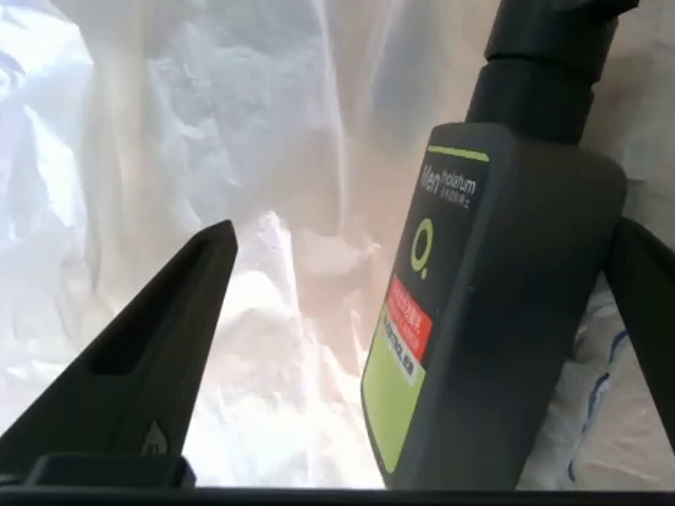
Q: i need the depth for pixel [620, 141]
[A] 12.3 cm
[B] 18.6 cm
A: [A] 12.3 cm
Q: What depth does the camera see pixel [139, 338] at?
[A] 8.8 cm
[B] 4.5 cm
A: [A] 8.8 cm
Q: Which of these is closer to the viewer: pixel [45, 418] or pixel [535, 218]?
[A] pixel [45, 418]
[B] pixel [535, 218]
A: [A] pixel [45, 418]
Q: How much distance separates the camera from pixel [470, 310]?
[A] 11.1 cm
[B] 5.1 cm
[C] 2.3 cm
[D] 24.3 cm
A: [A] 11.1 cm
